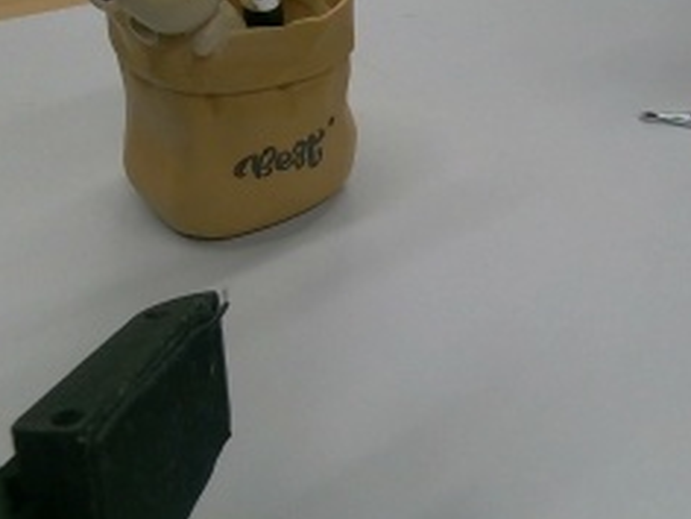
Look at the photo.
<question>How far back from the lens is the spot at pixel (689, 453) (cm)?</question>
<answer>Roughly 17.9cm.</answer>
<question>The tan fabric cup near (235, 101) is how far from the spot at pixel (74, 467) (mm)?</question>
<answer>Roughly 154mm.</answer>
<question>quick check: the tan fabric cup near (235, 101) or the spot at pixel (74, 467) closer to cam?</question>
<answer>The spot at pixel (74, 467).</answer>
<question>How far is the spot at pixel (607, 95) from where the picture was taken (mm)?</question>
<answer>Roughly 321mm.</answer>
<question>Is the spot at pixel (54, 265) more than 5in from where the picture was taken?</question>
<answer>Yep.</answer>
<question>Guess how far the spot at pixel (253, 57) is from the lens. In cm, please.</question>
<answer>Roughly 19.4cm.</answer>
